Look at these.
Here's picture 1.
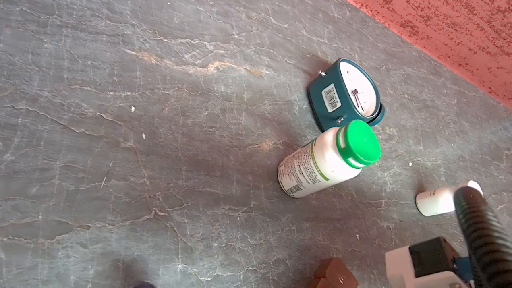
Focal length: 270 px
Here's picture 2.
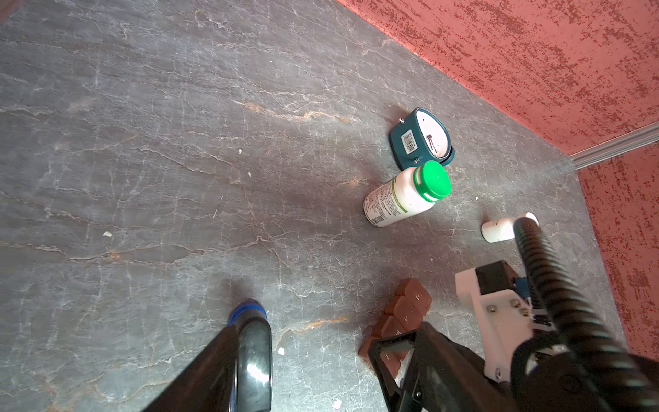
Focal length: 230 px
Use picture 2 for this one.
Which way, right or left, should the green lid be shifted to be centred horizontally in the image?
Left.

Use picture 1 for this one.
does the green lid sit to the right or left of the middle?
Right.

